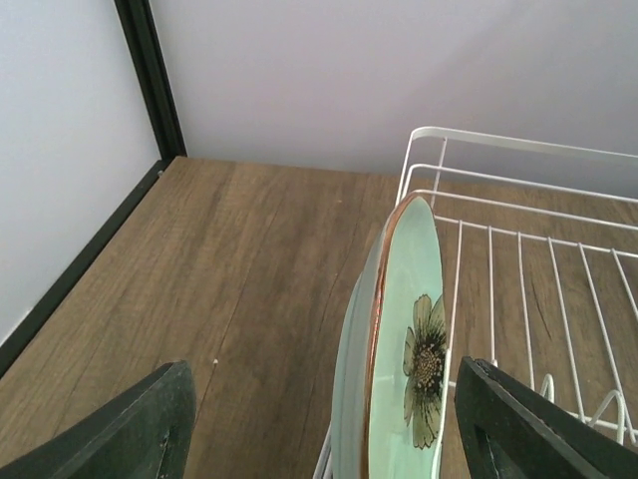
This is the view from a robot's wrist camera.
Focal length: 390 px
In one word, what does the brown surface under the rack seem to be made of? Wood
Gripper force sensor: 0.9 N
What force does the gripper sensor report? 0.9 N
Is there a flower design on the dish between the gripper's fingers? Yes, it has a flower design on its face.
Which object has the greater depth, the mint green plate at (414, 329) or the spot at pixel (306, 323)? The spot at pixel (306, 323).
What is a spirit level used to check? A spirit level checks whether a surface is perfectly horizontal or vertical.
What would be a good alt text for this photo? A robot gripper's dark fingers sit on either side of a pale green plate standing at a white wire rack.
